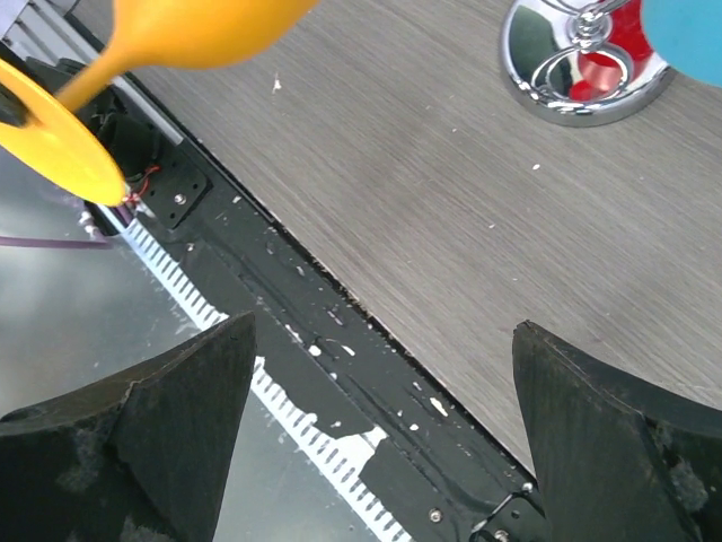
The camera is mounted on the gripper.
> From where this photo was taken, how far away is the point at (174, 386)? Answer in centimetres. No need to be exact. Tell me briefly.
Along the camera's viewing axis, the point at (174, 386) is 10 cm out.
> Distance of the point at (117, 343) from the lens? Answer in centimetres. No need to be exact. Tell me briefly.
Measured from the camera, the point at (117, 343) is 54 cm away.
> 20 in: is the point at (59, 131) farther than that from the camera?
No
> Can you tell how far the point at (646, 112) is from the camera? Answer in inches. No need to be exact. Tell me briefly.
The distance between the lens and the point at (646, 112) is 15 in.
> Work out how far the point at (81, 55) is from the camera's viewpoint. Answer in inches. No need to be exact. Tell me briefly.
The point at (81, 55) sits 24 in from the camera.
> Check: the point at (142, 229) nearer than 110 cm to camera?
Yes
